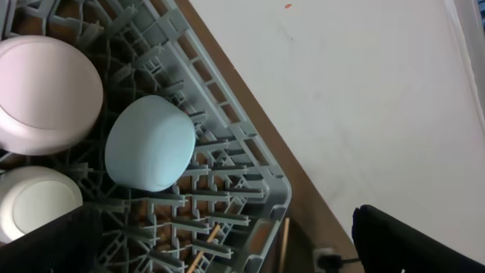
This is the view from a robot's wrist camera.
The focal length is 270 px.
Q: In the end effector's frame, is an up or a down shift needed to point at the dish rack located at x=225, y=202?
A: Shift down.
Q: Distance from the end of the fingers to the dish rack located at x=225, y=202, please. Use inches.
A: 15.6 in away.
